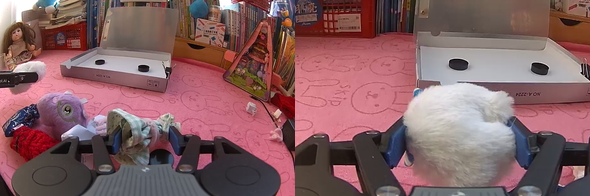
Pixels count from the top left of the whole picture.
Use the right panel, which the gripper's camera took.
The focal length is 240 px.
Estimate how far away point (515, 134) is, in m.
0.122
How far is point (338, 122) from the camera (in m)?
0.243
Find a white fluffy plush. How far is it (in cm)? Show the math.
Pixel: (460, 133)
Edges: (406, 137), (513, 133)
Size in pixels = sqrt((513 - 406)^2 + (137 - 133)^2) = 107 px
Real size: about 5.7 cm
Depth = focal length * real size / size in pixels = 240 * 5.7 / 107 = 12.8 cm
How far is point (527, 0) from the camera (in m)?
0.542
